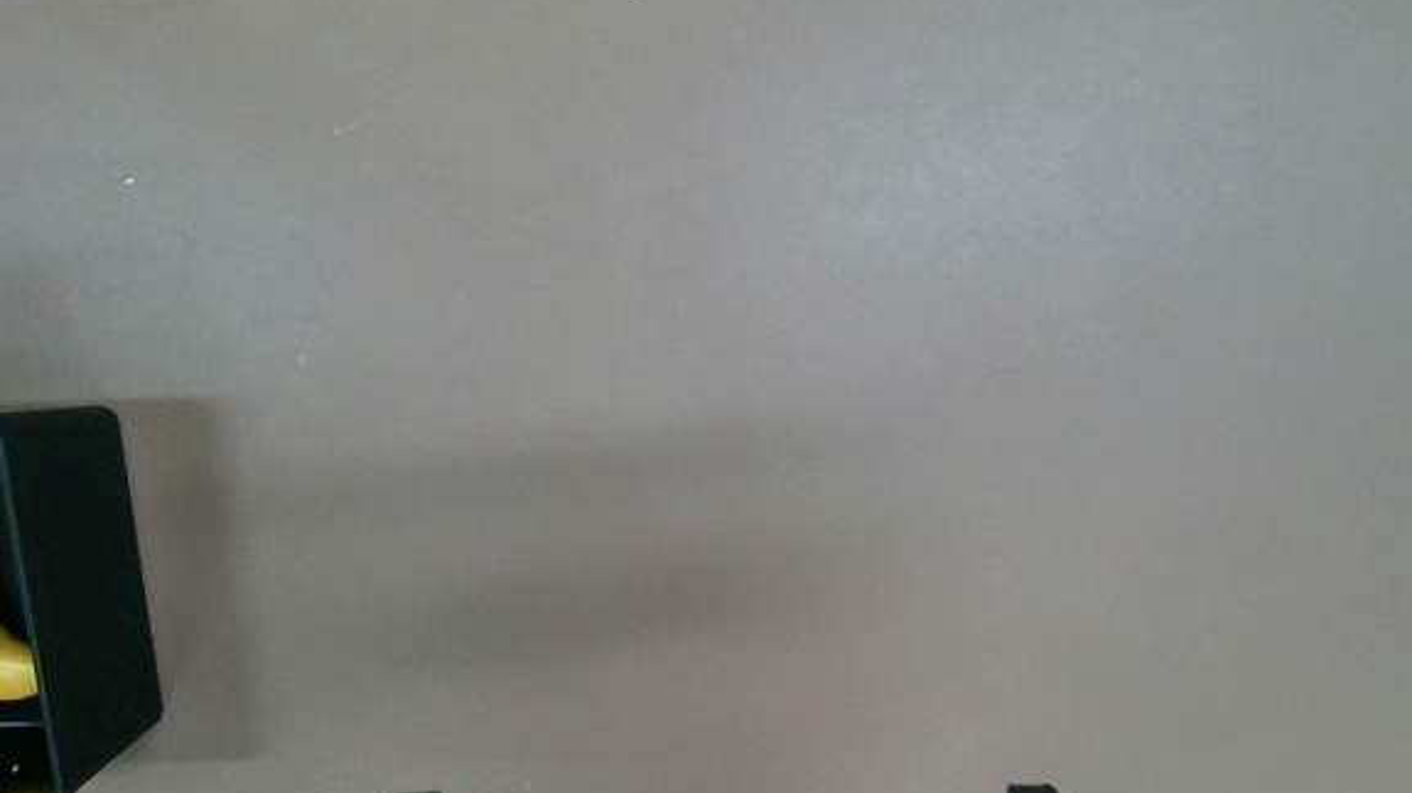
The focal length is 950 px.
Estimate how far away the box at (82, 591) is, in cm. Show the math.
Real size ≈ 22.8 cm
Edge pixels: (82, 408), (82, 786)
Apparent size = 786 - 408 = 378 px
Distance from the camera = focal length · real size / apparent size = 950 · 22.8 / 378 = 57.3 cm
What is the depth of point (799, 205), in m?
0.580
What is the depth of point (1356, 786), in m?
0.629
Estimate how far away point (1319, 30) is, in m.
0.549
